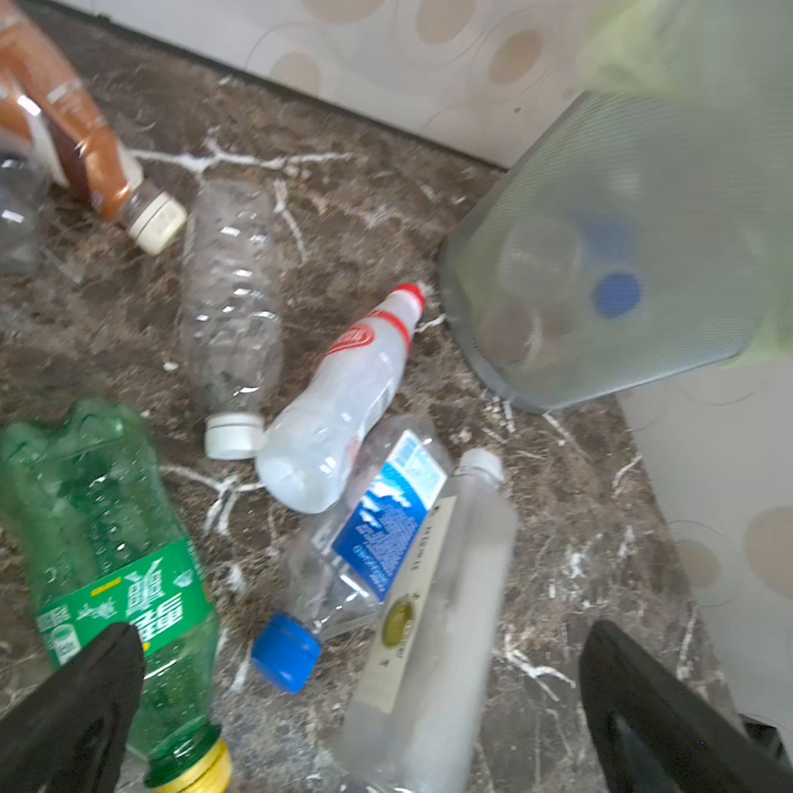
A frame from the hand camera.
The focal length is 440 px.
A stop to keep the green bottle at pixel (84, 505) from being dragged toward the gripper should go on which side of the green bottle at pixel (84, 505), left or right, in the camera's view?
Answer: right
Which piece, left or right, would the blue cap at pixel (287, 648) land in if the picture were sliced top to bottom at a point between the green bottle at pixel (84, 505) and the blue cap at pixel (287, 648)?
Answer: right
